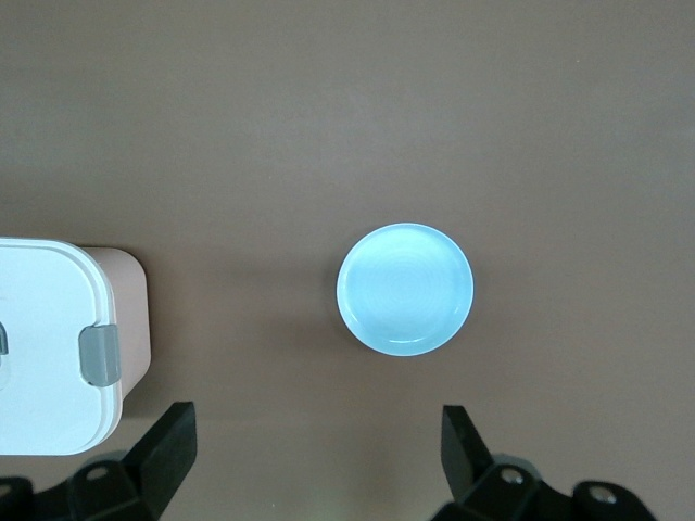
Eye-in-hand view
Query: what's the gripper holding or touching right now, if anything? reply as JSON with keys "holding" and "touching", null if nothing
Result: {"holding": null, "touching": null}
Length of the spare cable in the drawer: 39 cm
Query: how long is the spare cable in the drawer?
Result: 39 cm
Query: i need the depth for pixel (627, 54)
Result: 21.0 inches, roughly.
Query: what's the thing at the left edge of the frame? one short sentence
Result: It's a white container with a lid and a grey clip on its side.
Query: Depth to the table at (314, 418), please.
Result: The depth is 24.3 inches.
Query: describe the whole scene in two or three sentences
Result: A round light blue dish sits on a plain grey-brown surface, a bit right of centre. A white lidded container with grey clips is partly cut off at the left edge. Two black gripper fingers come in from the bottom of the frame, open and empty.
